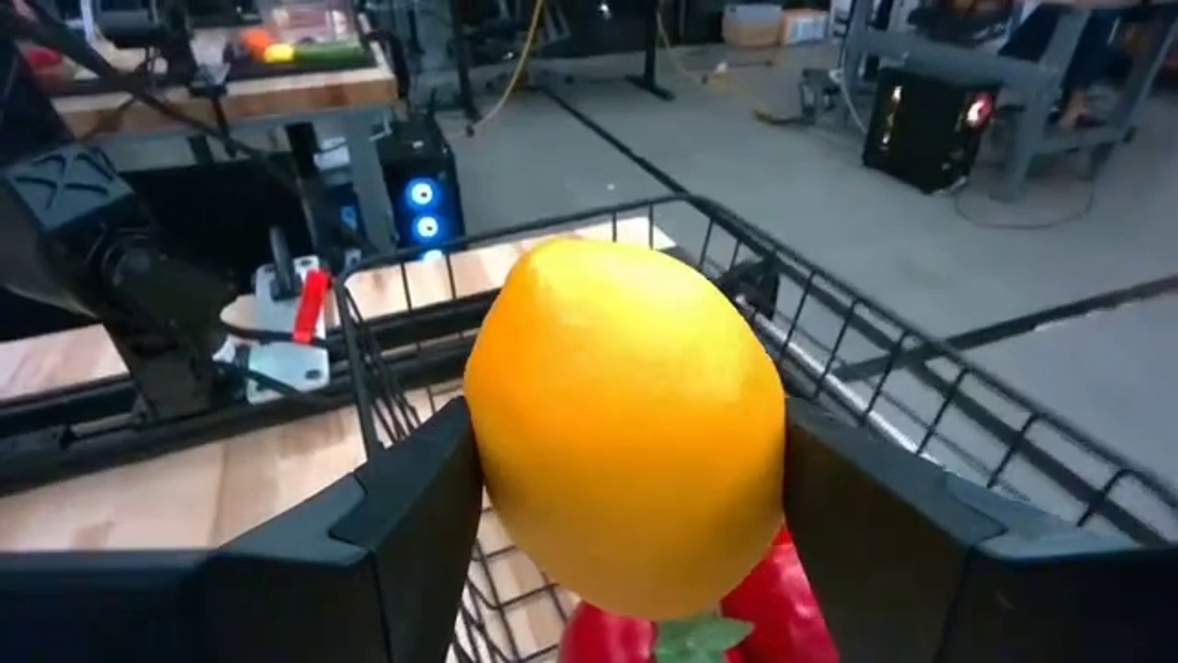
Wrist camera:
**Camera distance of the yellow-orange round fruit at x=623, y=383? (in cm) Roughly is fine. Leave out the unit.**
8

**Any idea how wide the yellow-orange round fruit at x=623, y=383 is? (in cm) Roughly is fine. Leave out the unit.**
5

